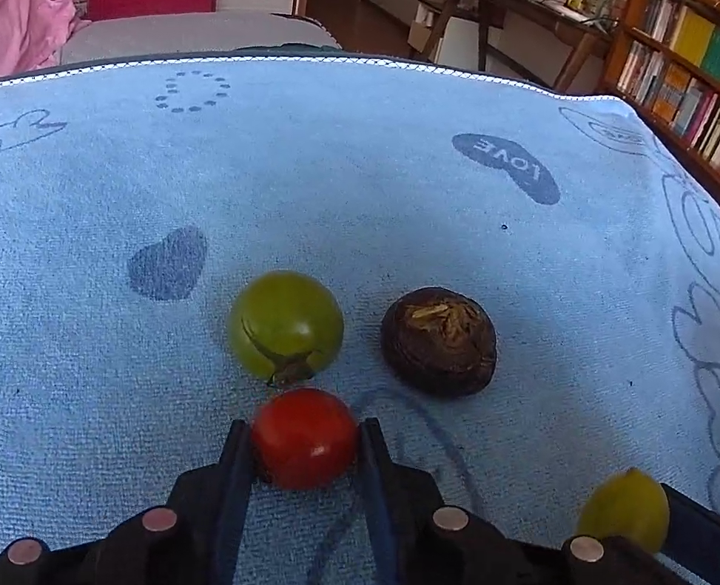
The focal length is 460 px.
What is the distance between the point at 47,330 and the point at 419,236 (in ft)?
0.52

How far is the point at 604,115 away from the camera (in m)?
0.43

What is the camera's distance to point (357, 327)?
162mm

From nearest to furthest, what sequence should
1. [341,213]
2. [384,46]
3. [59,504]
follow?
[59,504]
[341,213]
[384,46]

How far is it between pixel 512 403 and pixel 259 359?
0.09 meters

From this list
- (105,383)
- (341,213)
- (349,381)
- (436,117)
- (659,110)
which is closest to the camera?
(105,383)

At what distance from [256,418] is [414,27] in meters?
3.15

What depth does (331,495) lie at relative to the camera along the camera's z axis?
121 millimetres

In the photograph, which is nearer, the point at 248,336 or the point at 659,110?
the point at 248,336

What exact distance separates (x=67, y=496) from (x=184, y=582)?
0.06 meters

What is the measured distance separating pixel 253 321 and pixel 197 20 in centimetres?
195.1

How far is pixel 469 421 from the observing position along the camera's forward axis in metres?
0.15

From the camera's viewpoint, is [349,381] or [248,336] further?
[349,381]

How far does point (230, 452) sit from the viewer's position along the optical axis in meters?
0.10

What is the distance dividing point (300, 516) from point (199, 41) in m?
1.65

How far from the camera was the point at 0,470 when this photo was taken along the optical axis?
0.307ft

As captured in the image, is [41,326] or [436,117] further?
[436,117]

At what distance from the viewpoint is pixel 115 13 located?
205.3cm

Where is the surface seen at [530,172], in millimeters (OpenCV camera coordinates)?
(111, -77, 273)

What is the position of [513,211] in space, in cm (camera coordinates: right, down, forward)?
(8.4, -4.5, 23.7)

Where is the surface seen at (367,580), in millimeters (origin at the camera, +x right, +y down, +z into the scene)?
(4, 78, 107)

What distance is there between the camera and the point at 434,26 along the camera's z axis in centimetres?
233.8

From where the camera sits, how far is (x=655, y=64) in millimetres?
1265
